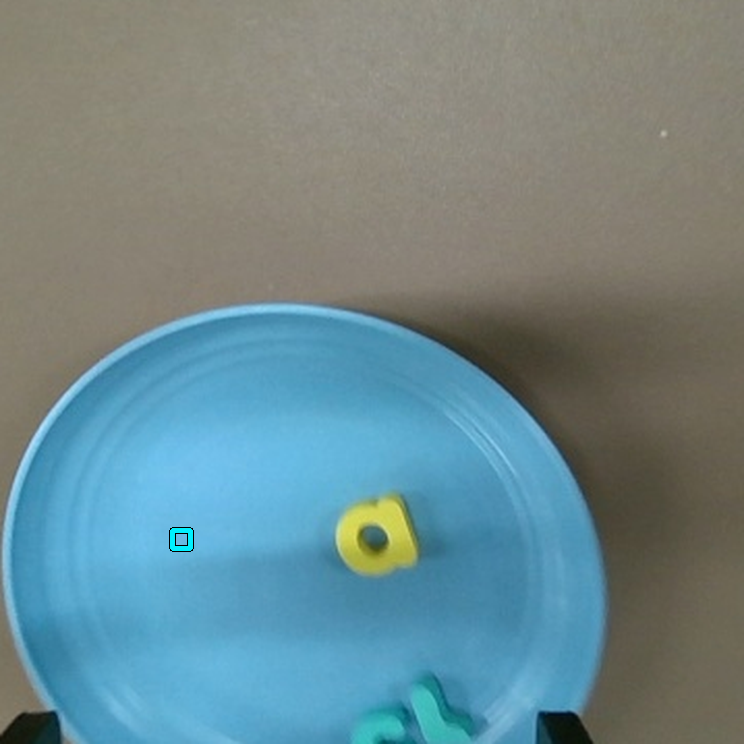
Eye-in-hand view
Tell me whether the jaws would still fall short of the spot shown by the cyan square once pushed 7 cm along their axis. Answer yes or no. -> yes
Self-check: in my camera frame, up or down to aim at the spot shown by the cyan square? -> up
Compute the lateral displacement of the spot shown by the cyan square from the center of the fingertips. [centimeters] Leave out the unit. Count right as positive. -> -5.0
